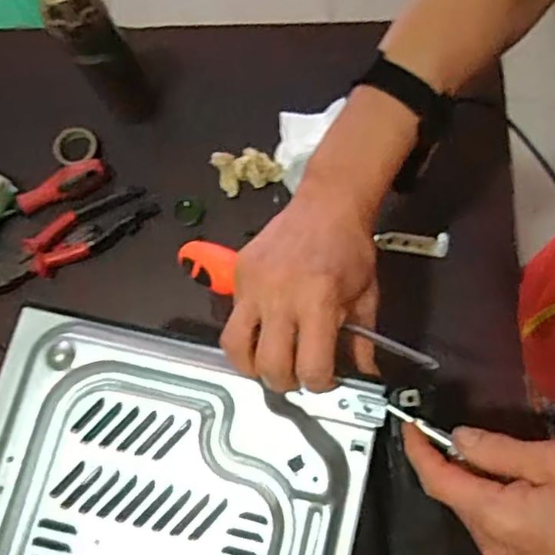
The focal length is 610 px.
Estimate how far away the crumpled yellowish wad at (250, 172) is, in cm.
68.9
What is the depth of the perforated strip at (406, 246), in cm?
67.0
